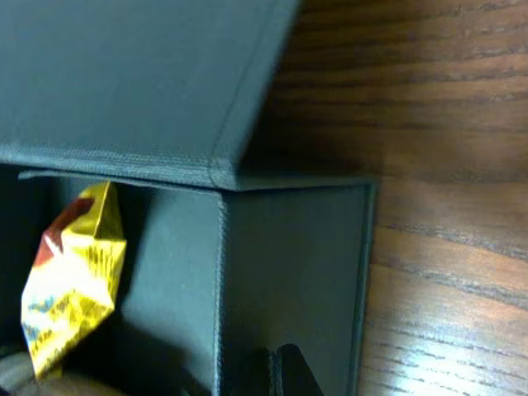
Prompt: Is the yellow packet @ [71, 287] under 8cm across? (yes/no)
Response: yes

Prompt: Quick one: is the yellow packet closer to the lens than the box @ [65, 94], or farther?
Response: farther

Prompt: Which direction on screen, down or up, brings the yellow packet to the box @ [65, 94]?
Response: up

